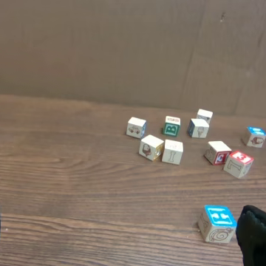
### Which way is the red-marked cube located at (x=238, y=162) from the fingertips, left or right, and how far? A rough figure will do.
Right by 21cm.

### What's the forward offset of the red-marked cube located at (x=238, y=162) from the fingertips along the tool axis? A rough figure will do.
26cm.

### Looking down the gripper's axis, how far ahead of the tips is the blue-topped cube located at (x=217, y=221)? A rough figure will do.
14cm.

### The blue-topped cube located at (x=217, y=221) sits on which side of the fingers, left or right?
Right.

